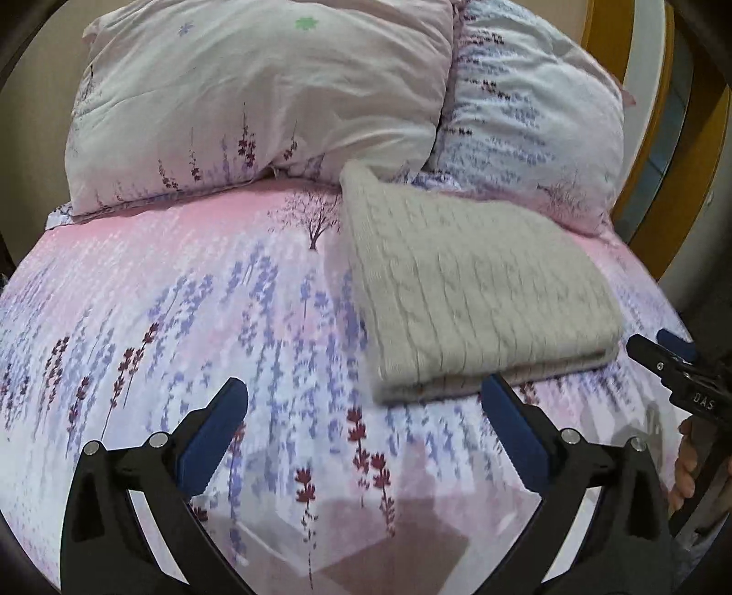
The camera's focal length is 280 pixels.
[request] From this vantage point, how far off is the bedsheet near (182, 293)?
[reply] approximately 0.19 m
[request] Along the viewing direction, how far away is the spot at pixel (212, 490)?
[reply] approximately 0.10 m
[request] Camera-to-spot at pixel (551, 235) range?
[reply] approximately 0.25 m
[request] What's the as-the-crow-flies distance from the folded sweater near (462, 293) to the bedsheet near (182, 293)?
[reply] approximately 0.20 m
